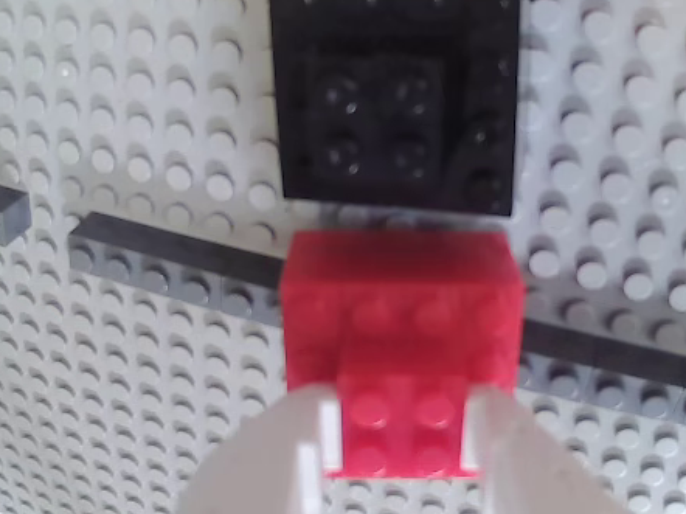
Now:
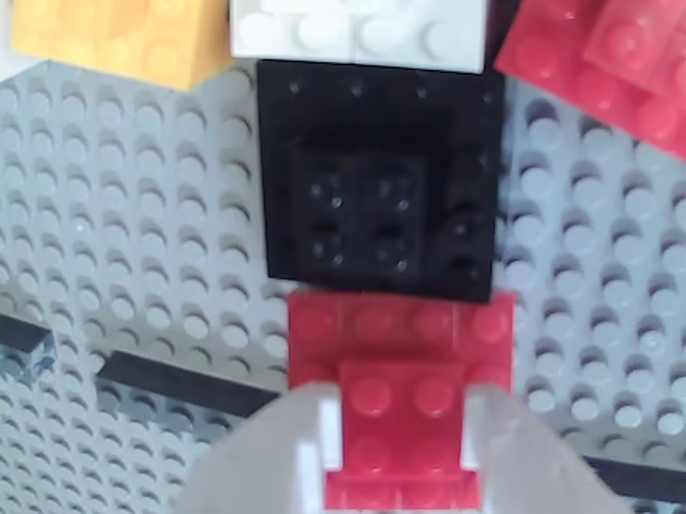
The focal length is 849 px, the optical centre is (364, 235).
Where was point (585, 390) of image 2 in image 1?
[593, 253]
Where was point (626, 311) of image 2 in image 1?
[637, 163]
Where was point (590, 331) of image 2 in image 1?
[599, 185]
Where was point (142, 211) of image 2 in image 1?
[130, 52]
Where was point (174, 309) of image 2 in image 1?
[157, 160]
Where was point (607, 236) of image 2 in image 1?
[618, 78]
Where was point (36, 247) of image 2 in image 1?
[18, 99]
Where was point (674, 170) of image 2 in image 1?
out of view
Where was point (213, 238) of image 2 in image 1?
[202, 78]
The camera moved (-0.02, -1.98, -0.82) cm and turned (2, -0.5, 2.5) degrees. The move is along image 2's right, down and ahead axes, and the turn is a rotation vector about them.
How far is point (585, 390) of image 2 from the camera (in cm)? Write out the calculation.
In image 1: (593, 253)
Lens distortion: too large to triangulate
Depth by eye ≈ 13.2 cm
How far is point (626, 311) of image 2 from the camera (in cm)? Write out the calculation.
In image 1: (637, 163)
Lens distortion: too large to triangulate
Depth by eye ≈ 12.4 cm
